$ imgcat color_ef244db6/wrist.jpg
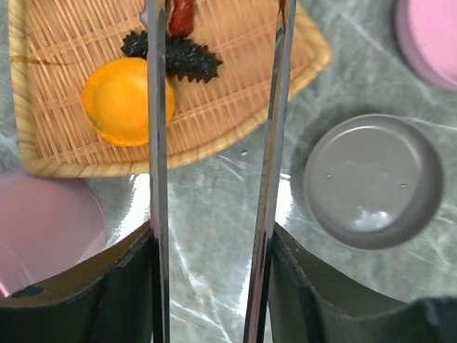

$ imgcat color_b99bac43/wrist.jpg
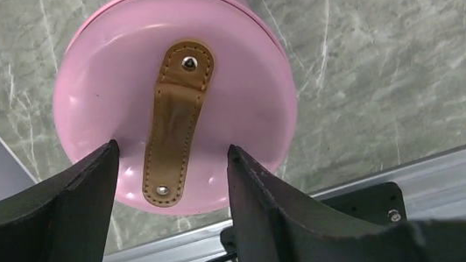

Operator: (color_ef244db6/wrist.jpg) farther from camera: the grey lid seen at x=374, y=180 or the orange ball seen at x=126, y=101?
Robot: the grey lid
